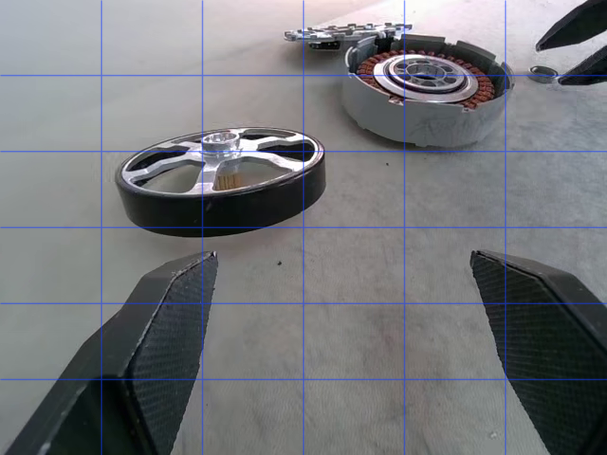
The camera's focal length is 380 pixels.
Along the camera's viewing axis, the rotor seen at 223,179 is 0.154 metres out.
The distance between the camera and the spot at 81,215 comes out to 0.165 metres.
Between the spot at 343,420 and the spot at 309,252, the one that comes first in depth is the spot at 343,420.
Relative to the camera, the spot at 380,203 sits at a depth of 0.175 metres.
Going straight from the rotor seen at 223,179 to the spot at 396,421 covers 0.108 metres.
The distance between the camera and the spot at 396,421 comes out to 0.108 metres.
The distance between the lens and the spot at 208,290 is 0.095 metres.
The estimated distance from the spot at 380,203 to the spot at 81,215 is 0.135 metres.
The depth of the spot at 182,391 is 0.076 metres.
